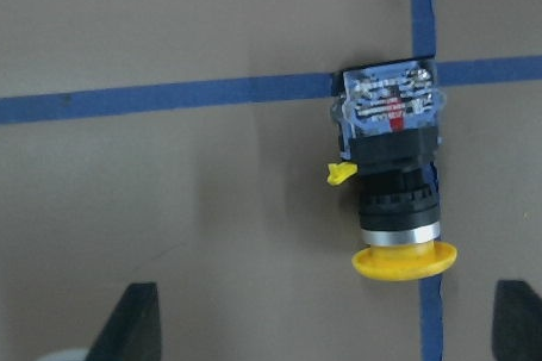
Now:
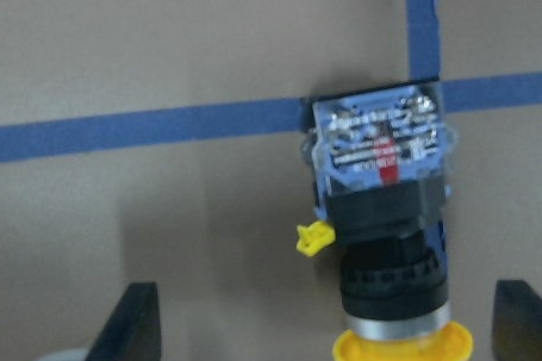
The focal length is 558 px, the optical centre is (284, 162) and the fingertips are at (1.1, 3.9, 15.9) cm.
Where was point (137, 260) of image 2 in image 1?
[205, 191]
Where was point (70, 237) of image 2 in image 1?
[158, 173]
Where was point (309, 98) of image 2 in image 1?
[338, 72]
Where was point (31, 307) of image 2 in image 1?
[124, 227]
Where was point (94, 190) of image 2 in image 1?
[176, 138]
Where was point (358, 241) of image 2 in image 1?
[374, 173]
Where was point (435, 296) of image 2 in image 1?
[429, 214]
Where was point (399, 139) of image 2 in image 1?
[405, 99]
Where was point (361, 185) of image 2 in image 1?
[376, 131]
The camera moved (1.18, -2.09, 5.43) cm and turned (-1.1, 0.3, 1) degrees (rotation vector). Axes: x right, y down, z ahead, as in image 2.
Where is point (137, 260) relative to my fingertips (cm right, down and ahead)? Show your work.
In image 1: (205, 191)
Lens distortion: small
With the camera's turn undone = (205, 191) rotated by (1.1, -0.3, -1) degrees = (203, 182)
Parallax in y = 182 - 260 = -78 px
Pixels from centre = 182 - 162 = 20 px
Depth = (focal length × move down - pixels from centre × move ahead) / parallax = (558 × (-2.09) - 20 × 5.43) / (-78) = (-1166.22 - 108.6) / (-78) = -1274.82 / (-78) = 16.3 cm
Right of the camera = (x - centre x) × depth / focal length = (137 - 284) × 16.3 / 558 = -4.3 cm
Down from the camera = (y - centre y) × depth / focal length = (260 - 162) × 16.3 / 558 = 2.9 cm
Offset = (right, down, depth) - fingertips = (-4.3, 2.9, 16.3) - (1.1, 3.9, 15.9) = (-5.4, -1.0, 0.4) cm
Between the fingers? no
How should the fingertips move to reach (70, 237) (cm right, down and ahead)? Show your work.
In image 1: (158, 173)
Lens distortion: small
With the camera's turn undone = (158, 173) rotated by (1.1, -0.3, -1) degrees = (155, 165)
Parallax in x = 155 - 70 = 85 px
Pixels from centre = 155 - 284 = -129 px
Depth = (focal length × move right - pixels from centre × move ahead) / parallax = (558 × 1.18 - (-129) × 5.43) / 85 = (658.44 - (-700.47)) / 85 = 1358.91 / 85 = 16.0 cm
Right of the camera = (x - centre x) × depth / focal length = (70 - 284) × 16.0 / 558 = -6.1 cm
Down from the camera = (y - centre y) × depth / focal length = (237 - 162) × 16.0 / 558 = 2.2 cm
Offset = (right, down, depth) - fingertips = (-6.1, 2.2, 16.0) - (1.1, 3.9, 15.9) = (-7.2, -1.7, 0.1) cm
Between the fingers? no
